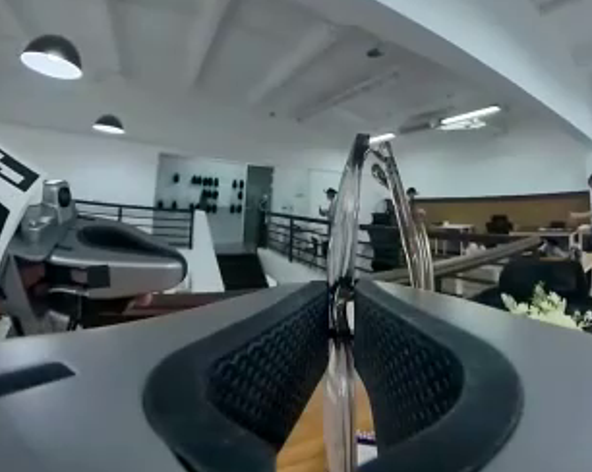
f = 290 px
- camera-to-spot at (x=465, y=215) distance: 6.0 m
- camera-to-spot at (x=194, y=29) distance: 3.5 m
- camera-to-spot at (x=565, y=76) distance: 2.2 m
